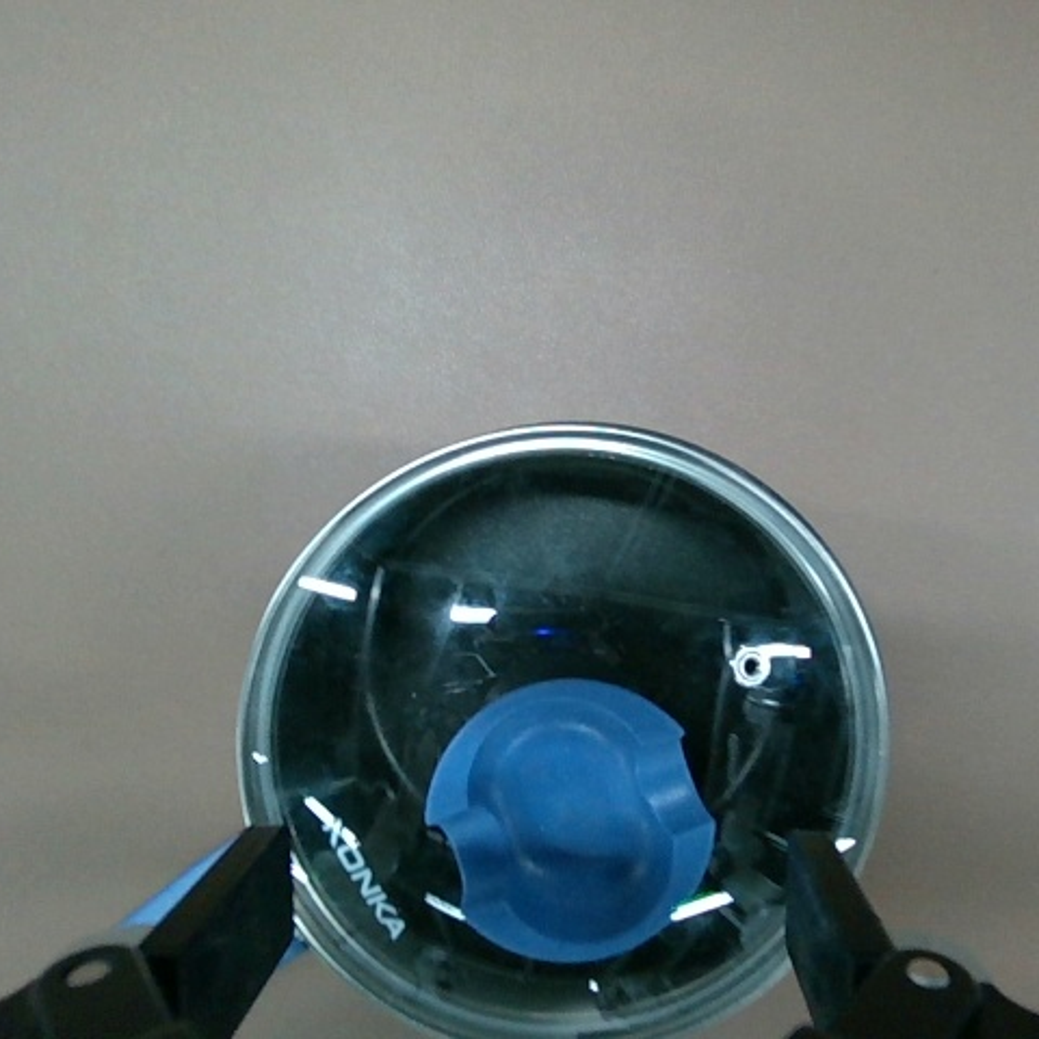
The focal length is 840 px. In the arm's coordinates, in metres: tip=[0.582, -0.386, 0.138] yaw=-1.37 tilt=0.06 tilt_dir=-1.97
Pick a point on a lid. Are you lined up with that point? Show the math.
Lid: pixel (581, 810)
Going straight down, the gripper lands at: (543, 803)
Offset right in the image: about 0.008 m
Offset up in the image: about -0.003 m
Image right, in the arm's axes = (cos(yaw), sin(yaw)) = (cos(-1.37), sin(-1.37)) = (0.199, -0.980)
Image up, in the arm's axes = (-sin(yaw), cos(yaw)) = (0.980, 0.199)
Move = offset right * image right + offset up * image up = 0.008 * (0.199, -0.980) + (-0.003) * (0.980, 0.199) = (-0.001, -0.008) m
New position = tip + move = (0.582, -0.386) + (-0.001, -0.008) = (0.581, -0.394) m
Distance to move = sqrt((-0.001)^2 + (-0.008)^2) = 0.008 m
Lined up (within 0.02 m)? 0.008 < 0.02, so yes
